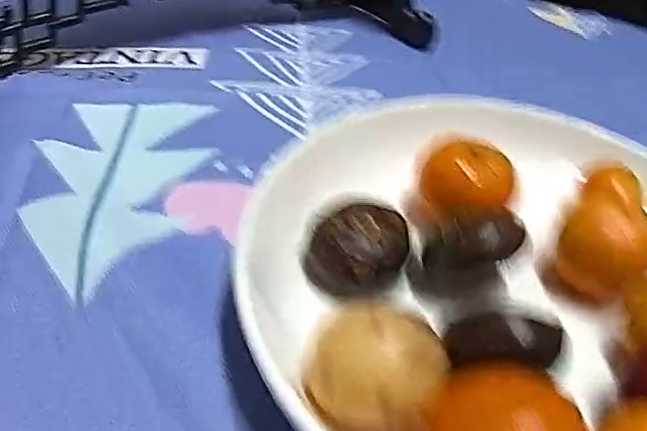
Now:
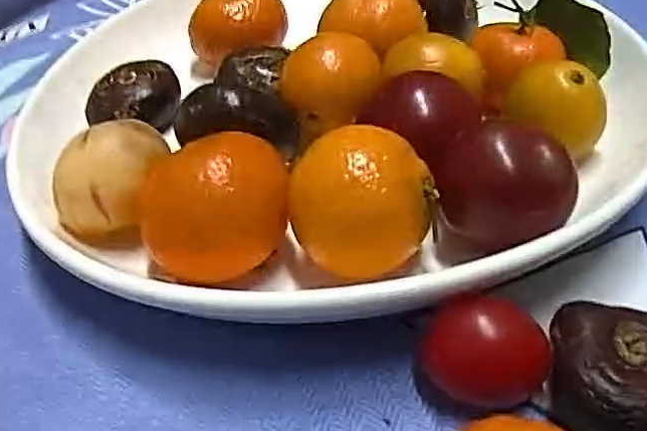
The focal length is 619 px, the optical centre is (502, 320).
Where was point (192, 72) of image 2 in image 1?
[412, 220]
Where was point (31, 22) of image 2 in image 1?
[186, 52]
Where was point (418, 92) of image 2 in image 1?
out of view
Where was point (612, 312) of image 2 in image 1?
out of view
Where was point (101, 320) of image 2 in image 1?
out of view
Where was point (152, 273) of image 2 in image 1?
out of view
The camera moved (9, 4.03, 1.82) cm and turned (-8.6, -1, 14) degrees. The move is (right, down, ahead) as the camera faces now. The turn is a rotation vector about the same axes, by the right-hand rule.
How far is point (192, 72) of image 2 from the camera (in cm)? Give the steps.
Match in image 1: (412, 220)
Lens distortion: too large to triangulate
Estimated depth ≈ 24.1 cm
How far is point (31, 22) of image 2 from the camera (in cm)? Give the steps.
Match in image 1: (186, 52)
Lens distortion: too large to triangulate
Estimated depth ≈ 31.6 cm
